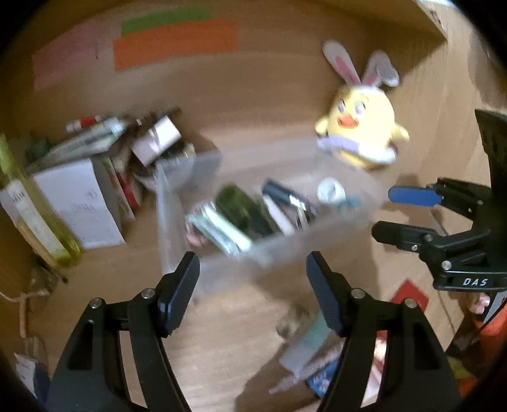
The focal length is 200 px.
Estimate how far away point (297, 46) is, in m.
0.275
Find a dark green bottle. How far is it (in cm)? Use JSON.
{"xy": [236, 206], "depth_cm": 23.1}
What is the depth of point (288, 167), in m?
0.319
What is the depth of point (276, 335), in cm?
16.0
